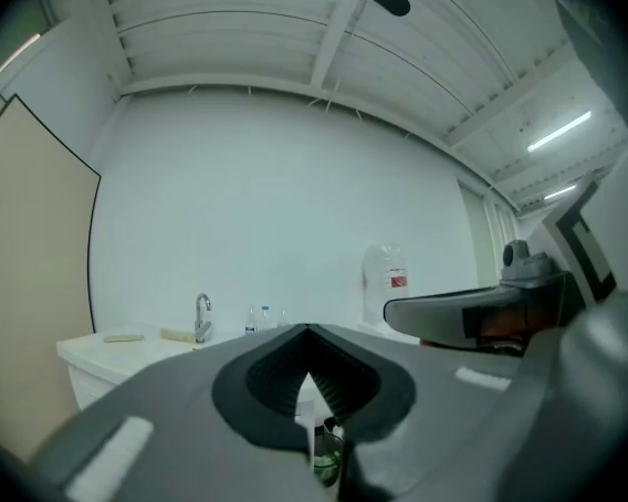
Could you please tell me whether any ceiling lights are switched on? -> Yes, there are lit tube lights on the ceiling.
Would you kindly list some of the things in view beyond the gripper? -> Faucet, clear bottles, white counter, wall, ceiling lights
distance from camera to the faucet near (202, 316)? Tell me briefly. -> 0.724 m.
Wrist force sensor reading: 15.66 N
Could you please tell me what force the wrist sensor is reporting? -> 15.66 N
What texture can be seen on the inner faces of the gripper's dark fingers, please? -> Fine ridges
